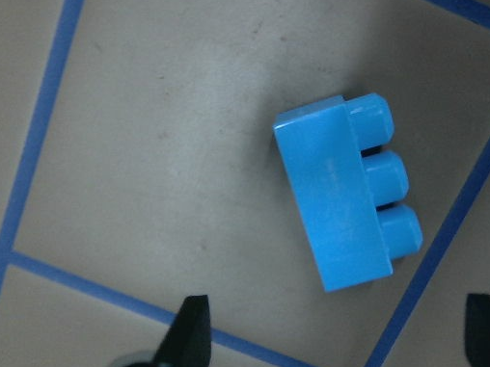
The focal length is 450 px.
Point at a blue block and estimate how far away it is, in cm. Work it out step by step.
Pixel: (340, 186)
Endpoints: (298, 205), (404, 172)
Size in the image = sqrt((404 - 298)^2 + (205 - 172)^2) = 111 px
Actual size ≈ 5.7 cm
Distance = focal length * actual size / size in the image = 450 * 5.7 / 111 = 23.1 cm
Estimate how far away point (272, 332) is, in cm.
28.2
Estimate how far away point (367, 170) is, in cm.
23.1
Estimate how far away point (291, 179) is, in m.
0.225
